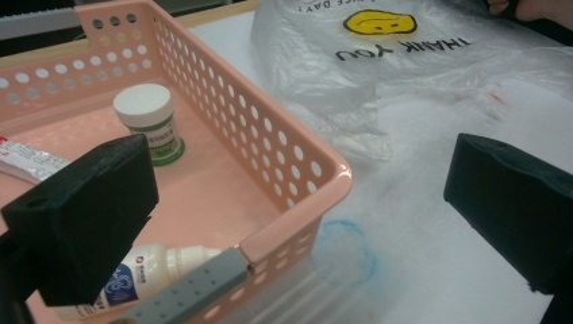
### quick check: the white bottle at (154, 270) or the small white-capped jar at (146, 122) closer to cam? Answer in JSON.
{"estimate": "white bottle"}

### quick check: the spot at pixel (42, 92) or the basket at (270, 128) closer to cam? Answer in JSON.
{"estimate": "basket at (270, 128)"}

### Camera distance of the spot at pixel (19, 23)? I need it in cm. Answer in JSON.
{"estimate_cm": 24.3}

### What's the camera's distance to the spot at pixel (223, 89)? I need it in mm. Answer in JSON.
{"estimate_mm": 215}

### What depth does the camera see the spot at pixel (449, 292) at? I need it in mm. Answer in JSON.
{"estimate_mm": 185}

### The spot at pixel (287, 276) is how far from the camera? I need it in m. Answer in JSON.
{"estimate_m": 0.189}

